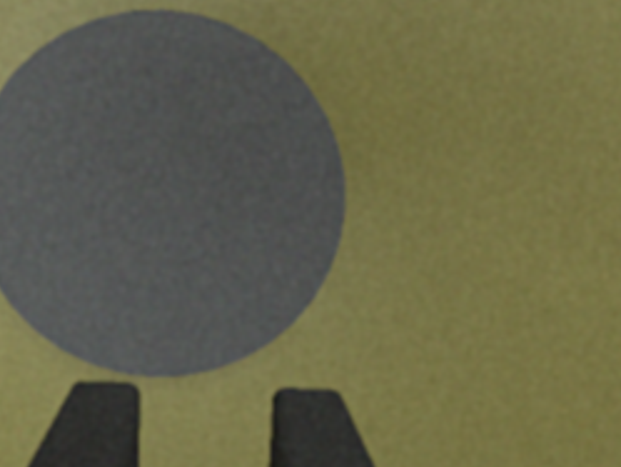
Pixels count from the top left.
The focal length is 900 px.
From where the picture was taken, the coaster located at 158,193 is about 21.0 cm away.
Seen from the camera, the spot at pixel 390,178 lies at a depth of 21.7 cm.
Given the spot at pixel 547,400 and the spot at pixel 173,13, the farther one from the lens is the spot at pixel 547,400.
